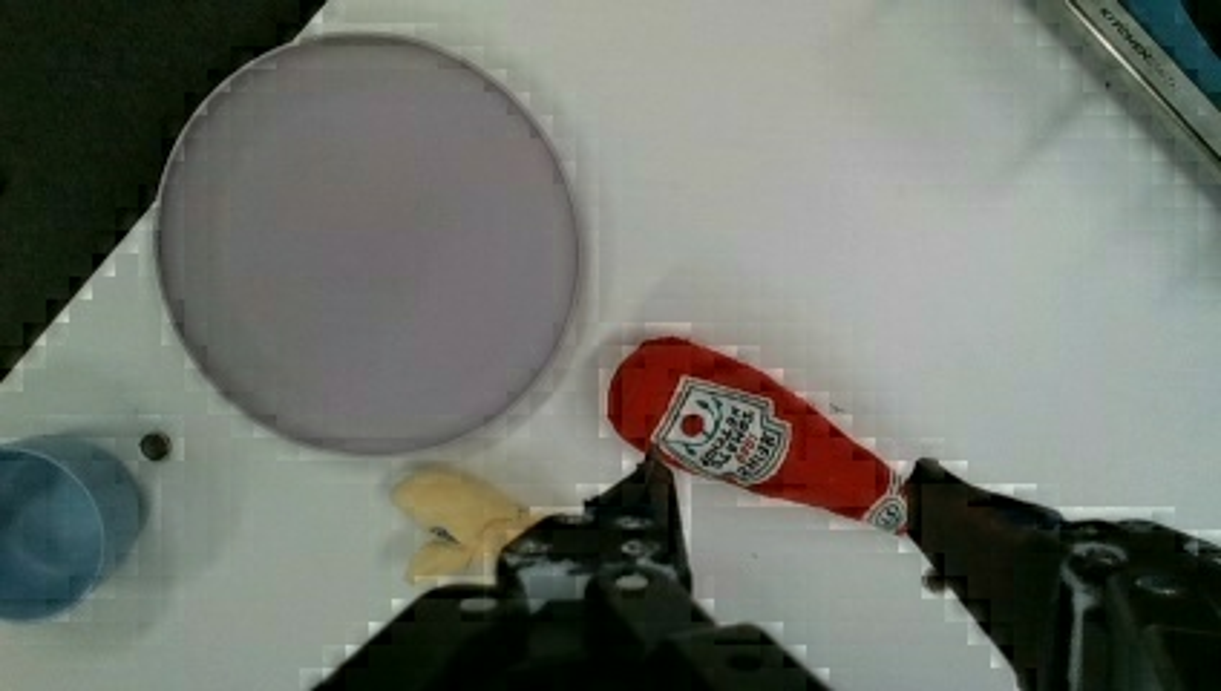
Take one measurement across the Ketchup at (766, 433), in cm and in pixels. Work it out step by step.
True size ≈ 6.2 cm
Edges: (744, 489), (785, 387)
Size in the image = √((785 - 744)² + (489 - 387)²) = 110 px
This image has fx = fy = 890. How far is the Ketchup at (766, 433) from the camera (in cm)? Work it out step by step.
Depth = focal length · true size / size in the image = 890 · 6.2 / 110 = 50.2 cm
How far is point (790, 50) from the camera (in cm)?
55.4
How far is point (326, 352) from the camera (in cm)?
52.7
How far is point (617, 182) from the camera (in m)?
0.55
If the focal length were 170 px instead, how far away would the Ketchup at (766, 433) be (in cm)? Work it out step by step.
Depth = focal length · true size / size in the image = 170 · 6.2 / 110 = 9.6 cm
